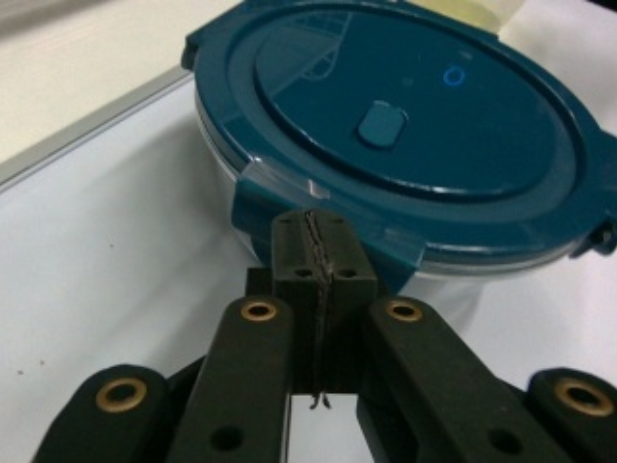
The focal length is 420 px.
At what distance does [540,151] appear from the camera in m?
0.15

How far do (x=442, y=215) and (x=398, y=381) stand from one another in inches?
2.31

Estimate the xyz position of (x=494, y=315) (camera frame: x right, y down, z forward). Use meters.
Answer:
(0.078, 0.036, 0.185)

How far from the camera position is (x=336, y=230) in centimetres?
9.0

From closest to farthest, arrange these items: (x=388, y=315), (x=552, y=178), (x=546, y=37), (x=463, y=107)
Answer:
(x=388, y=315) < (x=552, y=178) < (x=463, y=107) < (x=546, y=37)

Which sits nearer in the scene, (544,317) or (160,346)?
(160,346)

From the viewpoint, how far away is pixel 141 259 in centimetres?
16.2

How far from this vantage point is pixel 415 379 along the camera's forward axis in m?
0.06

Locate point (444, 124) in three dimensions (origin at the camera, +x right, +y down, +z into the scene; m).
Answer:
(0.045, -0.036, 0.146)

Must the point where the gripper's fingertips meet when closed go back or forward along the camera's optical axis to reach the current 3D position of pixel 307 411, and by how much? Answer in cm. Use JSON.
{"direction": "forward", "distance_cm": 2.8}

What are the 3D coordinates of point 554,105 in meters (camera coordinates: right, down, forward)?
(0.097, -0.050, 0.176)

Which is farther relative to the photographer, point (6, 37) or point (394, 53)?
point (6, 37)

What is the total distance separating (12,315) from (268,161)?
10.8cm

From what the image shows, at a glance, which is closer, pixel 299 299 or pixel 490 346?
pixel 299 299

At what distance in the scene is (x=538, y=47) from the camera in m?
0.38

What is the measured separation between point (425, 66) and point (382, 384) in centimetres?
14.3

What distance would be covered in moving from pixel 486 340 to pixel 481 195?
0.275ft

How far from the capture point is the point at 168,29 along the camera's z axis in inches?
9.73

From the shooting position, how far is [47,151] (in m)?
0.18

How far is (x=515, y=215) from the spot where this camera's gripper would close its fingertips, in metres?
0.06

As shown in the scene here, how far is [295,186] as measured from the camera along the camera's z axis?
10.5 cm

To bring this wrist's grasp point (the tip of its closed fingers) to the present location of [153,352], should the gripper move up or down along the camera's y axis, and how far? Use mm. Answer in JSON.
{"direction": "down", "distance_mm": 34}

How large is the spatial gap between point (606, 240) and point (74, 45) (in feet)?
0.83

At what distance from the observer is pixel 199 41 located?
151 millimetres

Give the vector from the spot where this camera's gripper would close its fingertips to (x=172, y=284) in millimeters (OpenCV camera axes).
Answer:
(-51, 13, 45)

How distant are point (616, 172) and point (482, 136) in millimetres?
42

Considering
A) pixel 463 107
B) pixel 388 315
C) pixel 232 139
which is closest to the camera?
pixel 388 315
